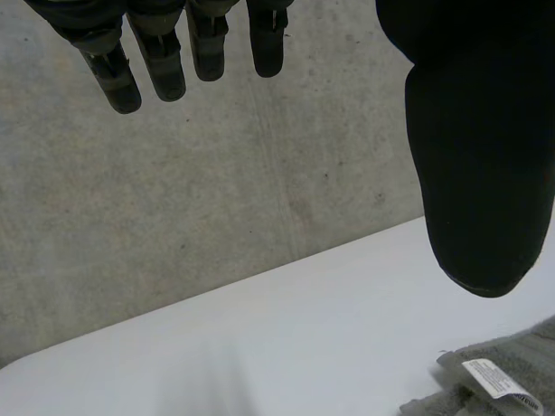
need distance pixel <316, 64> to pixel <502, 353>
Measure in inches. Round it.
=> 22 inches
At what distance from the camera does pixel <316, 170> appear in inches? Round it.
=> 28 inches
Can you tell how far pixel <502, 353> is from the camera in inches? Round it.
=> 13 inches
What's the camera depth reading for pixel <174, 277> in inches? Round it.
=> 26 inches
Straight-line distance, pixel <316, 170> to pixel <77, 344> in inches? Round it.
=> 21 inches
